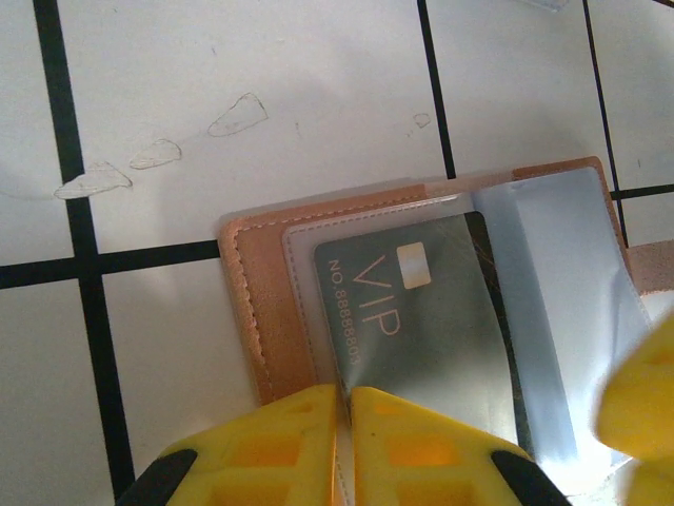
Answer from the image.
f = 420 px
How far sideways must you move the gripper to be aligned with the silver-grey credit card at 421,317 (cm)?

Just about 2.1 cm to the right.

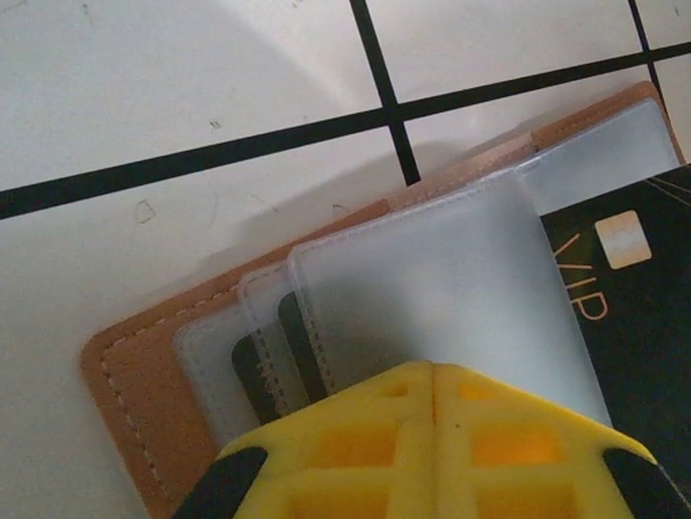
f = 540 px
How far sideways must you move the gripper to be aligned with the card holder at 125,395 (cm)?

Just about 4.5 cm to the left.

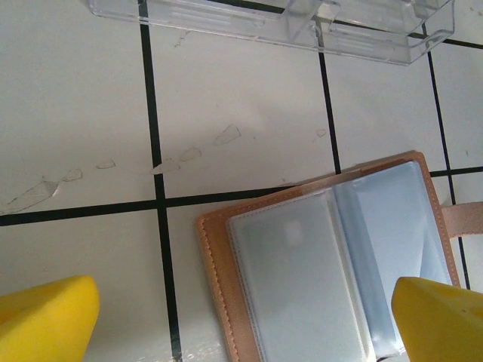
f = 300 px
How far sideways must you move the gripper to be aligned with the card holder at 332,264 (cm)?

Just about 4.6 cm to the right.

